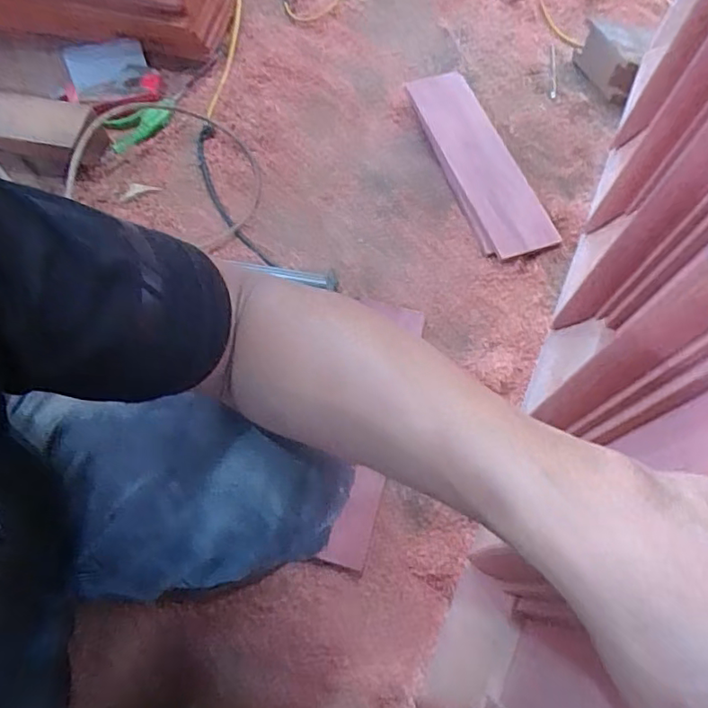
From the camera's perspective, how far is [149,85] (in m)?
0.97

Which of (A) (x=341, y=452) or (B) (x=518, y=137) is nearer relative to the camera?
(A) (x=341, y=452)

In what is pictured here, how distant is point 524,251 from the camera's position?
32.74 inches

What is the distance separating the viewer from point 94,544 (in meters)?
0.41

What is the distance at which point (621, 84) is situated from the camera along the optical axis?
3.002ft

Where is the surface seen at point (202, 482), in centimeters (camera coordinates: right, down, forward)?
(-9.2, 7.9, 35.6)

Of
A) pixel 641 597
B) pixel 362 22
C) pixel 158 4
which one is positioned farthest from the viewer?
pixel 362 22

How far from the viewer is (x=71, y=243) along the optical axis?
25.0cm

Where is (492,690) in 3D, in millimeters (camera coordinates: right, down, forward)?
(109, 265, 459)

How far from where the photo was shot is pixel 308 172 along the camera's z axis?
91.4cm

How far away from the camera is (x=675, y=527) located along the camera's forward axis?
205mm

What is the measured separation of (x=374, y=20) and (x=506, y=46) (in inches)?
9.36

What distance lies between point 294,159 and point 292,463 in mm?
682

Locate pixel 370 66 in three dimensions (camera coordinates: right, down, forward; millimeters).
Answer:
(29, -494, 1001)

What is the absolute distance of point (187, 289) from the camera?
0.957ft

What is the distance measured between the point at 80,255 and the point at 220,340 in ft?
0.25

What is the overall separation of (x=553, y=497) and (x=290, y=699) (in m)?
0.55

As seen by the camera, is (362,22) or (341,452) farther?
(362,22)

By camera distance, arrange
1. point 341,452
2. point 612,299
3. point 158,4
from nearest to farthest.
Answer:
point 341,452
point 612,299
point 158,4

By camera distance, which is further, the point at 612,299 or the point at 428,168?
the point at 428,168

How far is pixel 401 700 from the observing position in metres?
0.64

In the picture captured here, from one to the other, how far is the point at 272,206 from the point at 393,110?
262 millimetres

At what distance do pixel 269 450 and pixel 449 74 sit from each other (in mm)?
859
